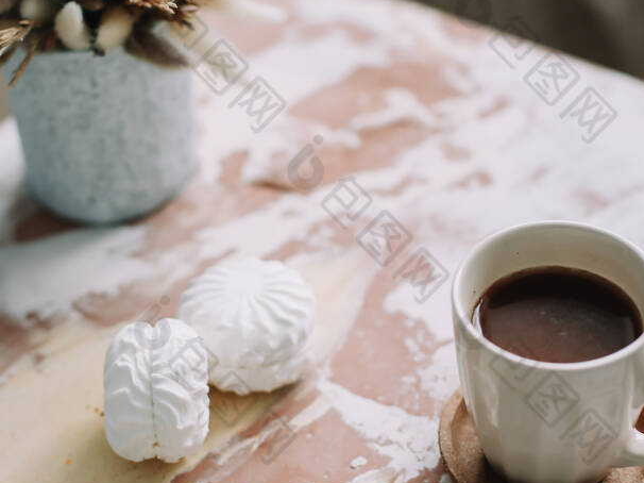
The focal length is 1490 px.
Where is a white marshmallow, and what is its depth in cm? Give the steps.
Pixel: (155, 392)
Edges: (154, 456), (156, 322)
Size in the image = √((156 − 154)² + (456 − 322)²) = 134 px
Real size ≈ 6.0 cm
Depth = focal length × real size ÷ size in the image = 1490 × 6.0 ÷ 134 = 66.7 cm
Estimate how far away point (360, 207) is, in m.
0.81
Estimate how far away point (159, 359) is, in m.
0.66
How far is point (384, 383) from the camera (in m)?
0.71
